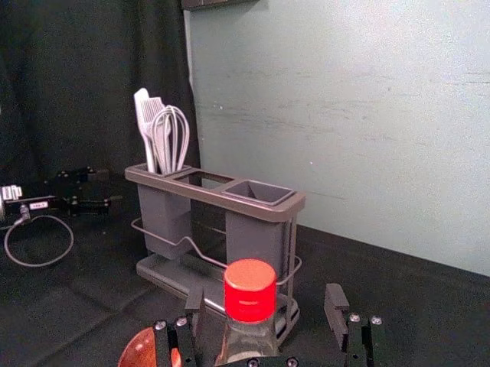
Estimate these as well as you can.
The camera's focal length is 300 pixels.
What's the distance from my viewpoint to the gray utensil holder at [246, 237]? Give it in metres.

Around 0.313 meters

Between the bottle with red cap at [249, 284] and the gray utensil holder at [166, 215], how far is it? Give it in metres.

Around 0.247 meters

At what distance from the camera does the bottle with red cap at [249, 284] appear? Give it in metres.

Around 0.157 meters

